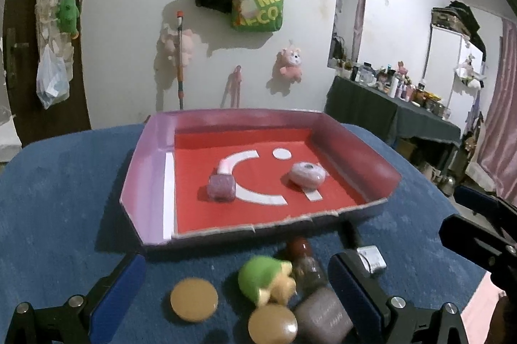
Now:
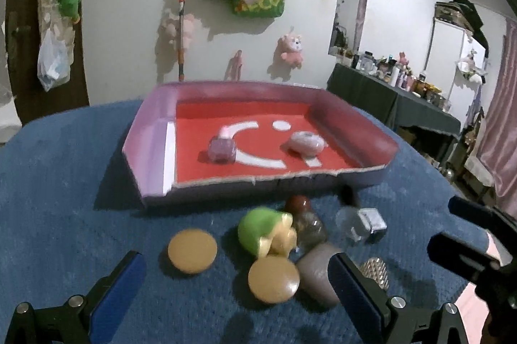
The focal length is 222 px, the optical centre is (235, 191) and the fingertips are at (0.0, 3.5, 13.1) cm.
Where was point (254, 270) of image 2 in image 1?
[253, 317]
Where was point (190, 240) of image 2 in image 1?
[191, 290]
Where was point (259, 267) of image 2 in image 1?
[258, 314]
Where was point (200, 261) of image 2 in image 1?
[201, 310]
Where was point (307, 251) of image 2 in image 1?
[306, 296]
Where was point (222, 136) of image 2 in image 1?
[222, 171]
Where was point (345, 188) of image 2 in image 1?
[346, 223]
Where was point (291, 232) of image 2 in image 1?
[290, 282]
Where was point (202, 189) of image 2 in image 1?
[202, 238]
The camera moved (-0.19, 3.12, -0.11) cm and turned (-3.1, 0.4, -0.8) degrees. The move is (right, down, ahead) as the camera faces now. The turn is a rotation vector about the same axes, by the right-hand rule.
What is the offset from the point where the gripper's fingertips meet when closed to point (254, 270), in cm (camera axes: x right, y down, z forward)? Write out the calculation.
Match in image 1: (253, 317)
Lens distortion: too large to triangulate
Depth by eye ~ 15.3 cm
Right of the camera ~ 1.3 cm
Down from the camera ~ 5.7 cm
Offset = (right, down, depth) - fingertips = (1.3, 5.7, 15.3) - (0.0, 3.5, 13.1) = (1.3, 2.2, 2.2) cm
Between the fingers? no
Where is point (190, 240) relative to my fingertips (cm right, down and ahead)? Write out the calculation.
Match in image 1: (191, 290)
Lens distortion: too large to triangulate
Depth by eye ~ 16.8 cm
Right of the camera = (x - centre x) * depth / focal length = (190 - 235) * 16.8 / 222 = -3.4 cm
Down from the camera = (y - centre y) * depth / focal length = (240 - 191) * 16.8 / 222 = 3.7 cm
Offset = (right, down, depth) - fingertips = (-3.4, 3.7, 16.8) - (0.0, 3.5, 13.1) = (-3.4, 0.2, 3.7) cm
Between the fingers? no
